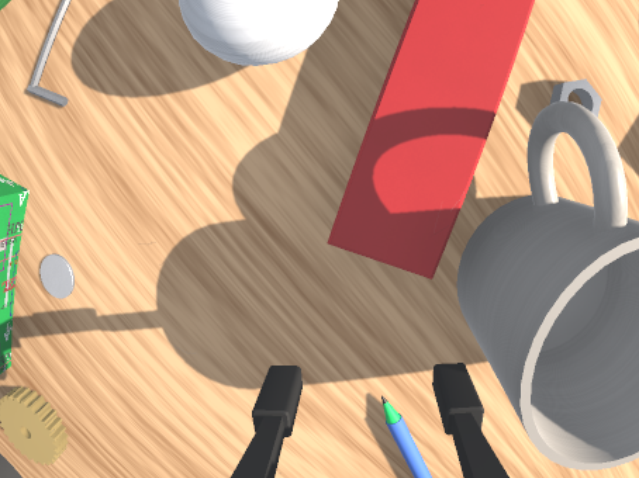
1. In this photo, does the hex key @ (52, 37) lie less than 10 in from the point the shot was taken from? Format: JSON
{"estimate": true}
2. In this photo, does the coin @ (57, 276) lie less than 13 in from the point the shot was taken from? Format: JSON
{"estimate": true}
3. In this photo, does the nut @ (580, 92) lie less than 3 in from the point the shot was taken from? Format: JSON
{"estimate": false}
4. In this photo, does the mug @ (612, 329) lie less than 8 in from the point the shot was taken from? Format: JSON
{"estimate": true}
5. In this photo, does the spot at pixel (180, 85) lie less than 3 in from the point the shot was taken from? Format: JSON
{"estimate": false}
